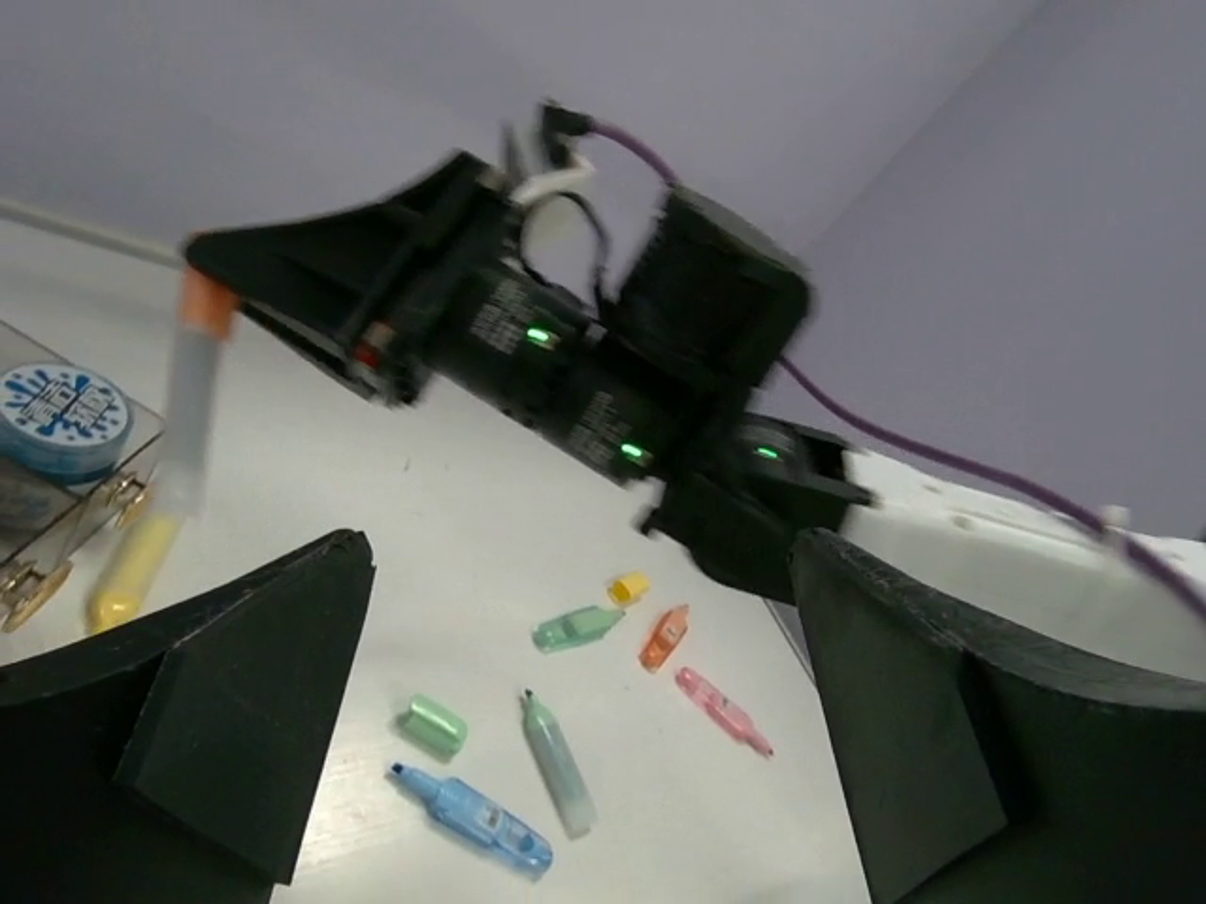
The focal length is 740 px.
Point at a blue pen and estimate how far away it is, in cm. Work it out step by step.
Location: (455, 805)
Opposite edges: (393, 765), (549, 864)
Apparent size = √((549 − 393)² + (864 − 765)²) = 185 px
Real size ≈ 11.6 cm
Depth = focal length × real size / apparent size = 740 × 11.6 / 185 = 46.4 cm
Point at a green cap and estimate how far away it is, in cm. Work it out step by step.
Location: (428, 724)
Opposite edges: (408, 710), (463, 746)
Apparent size = √((463 − 408)² + (746 − 710)²) = 66 px
Real size ≈ 4.3 cm
Depth = focal length × real size / apparent size = 740 × 4.3 / 66 = 48.2 cm
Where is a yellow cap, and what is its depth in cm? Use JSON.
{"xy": [626, 592], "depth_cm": 69.7}
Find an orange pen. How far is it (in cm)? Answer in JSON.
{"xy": [668, 635], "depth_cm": 69.6}
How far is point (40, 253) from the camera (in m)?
0.53
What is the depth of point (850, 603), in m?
0.12
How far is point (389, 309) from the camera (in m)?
0.29
